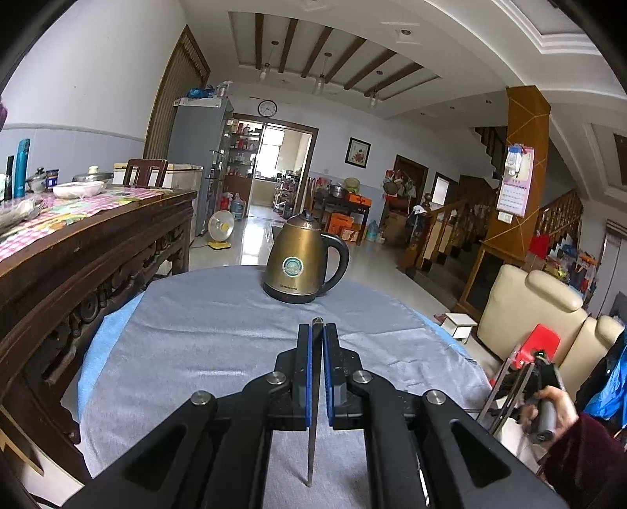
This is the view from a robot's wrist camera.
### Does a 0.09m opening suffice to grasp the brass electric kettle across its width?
no

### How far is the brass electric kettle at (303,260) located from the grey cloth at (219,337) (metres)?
Roughly 0.274m.

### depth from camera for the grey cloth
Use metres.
Estimated at 0.415m.

